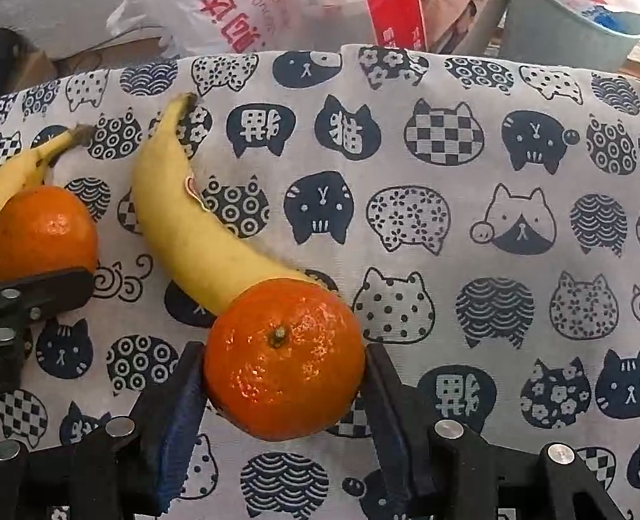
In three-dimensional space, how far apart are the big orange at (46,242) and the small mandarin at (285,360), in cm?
13.6

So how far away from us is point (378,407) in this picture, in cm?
9.1

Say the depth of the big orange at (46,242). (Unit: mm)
151

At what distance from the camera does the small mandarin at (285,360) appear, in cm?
9.2

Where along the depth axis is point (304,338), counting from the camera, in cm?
9.5

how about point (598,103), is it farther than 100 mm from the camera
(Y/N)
Y

